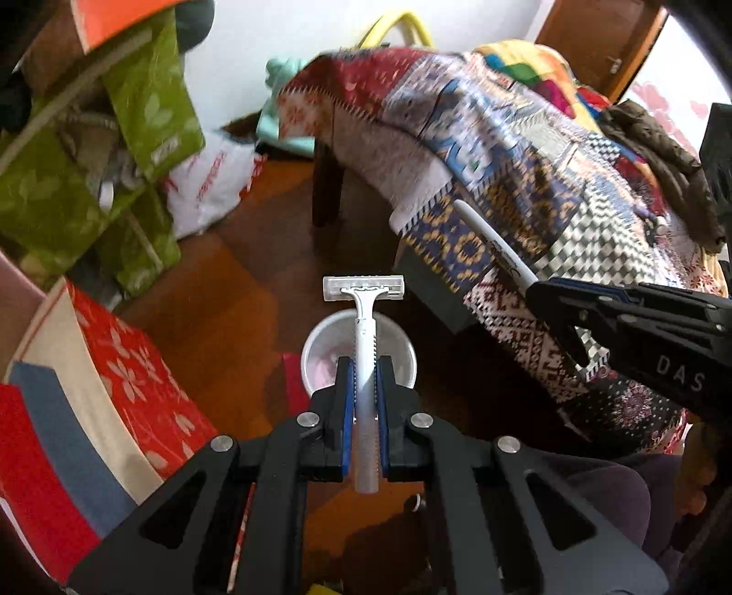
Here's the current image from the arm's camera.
> Estimate the camera's range to the patchwork blanket @ (526,183). Round it.
30 cm.
> From where this photo was taken, how far away is the red floral box @ (138,366)? Round it.
The camera is 36 cm from the red floral box @ (138,366).
> What is the distance between the camera and the white plastic bag @ (211,183)? Round it.
Roughly 62 cm.
> Can you measure the patchwork blanket @ (526,183) to the red floral box @ (138,366)? Round it.
approx 66 cm
> So how far away from us is point (207,78) in this picture? Round it.
Roughly 58 cm.
> Between point (232,174) and the white disposable razor @ (364,315), which is at greater depth?
Point (232,174) is the more distant one.
> Given point (181,370) and point (556,165), return the one farther from the camera.
That's point (181,370).
